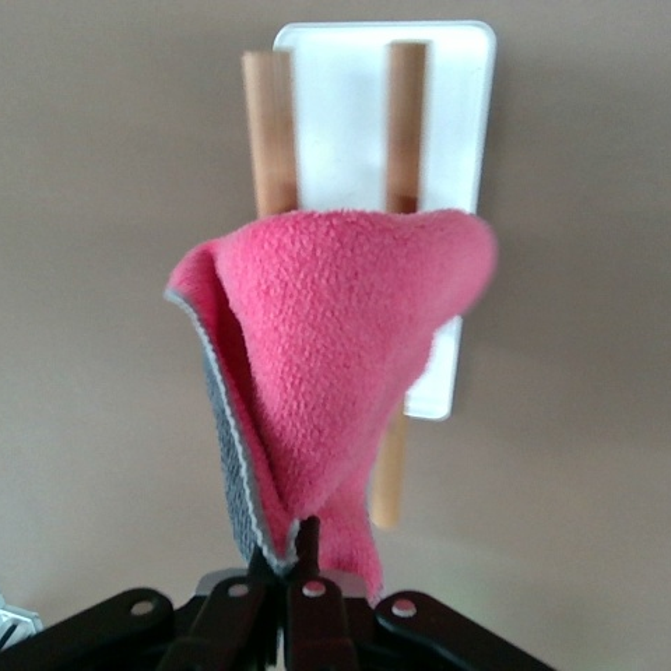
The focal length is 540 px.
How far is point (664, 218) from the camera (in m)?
0.28
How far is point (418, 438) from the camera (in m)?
0.41
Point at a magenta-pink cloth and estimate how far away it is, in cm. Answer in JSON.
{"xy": [316, 308], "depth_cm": 13.9}
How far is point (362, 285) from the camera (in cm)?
14.3
